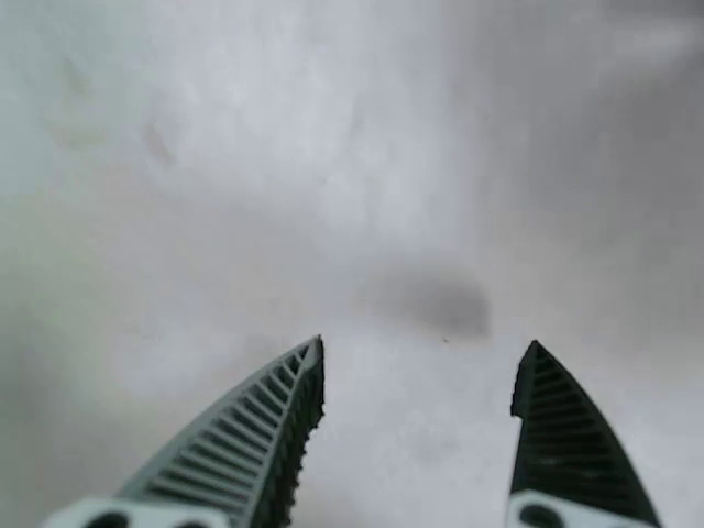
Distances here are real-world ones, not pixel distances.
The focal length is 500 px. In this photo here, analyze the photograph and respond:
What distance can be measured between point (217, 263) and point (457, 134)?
70mm

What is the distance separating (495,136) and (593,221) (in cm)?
3.2

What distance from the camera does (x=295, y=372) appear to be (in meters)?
0.110

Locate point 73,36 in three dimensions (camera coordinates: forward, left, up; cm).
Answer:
(12.4, 7.0, 5.7)

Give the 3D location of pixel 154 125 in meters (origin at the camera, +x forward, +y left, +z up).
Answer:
(0.127, 0.050, 0.035)

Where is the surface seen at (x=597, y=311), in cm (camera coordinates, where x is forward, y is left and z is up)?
(12.8, -6.3, -1.2)

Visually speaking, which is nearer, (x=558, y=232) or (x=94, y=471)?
(x=558, y=232)

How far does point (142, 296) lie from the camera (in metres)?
0.137

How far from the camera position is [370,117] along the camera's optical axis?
4.83 inches

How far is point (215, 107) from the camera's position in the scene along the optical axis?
12.5 centimetres

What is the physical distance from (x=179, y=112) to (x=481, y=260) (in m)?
0.085

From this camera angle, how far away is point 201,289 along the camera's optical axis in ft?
0.445

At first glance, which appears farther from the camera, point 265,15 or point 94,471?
point 94,471

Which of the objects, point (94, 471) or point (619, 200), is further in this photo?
point (94, 471)

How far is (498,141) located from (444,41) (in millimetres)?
27

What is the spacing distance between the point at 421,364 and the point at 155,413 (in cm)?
7.8

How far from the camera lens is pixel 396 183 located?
0.125 m

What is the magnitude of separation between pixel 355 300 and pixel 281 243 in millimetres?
25

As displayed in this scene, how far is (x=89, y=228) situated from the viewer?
0.441 ft

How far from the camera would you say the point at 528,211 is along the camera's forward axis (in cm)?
12.4

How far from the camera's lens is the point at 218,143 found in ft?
0.416
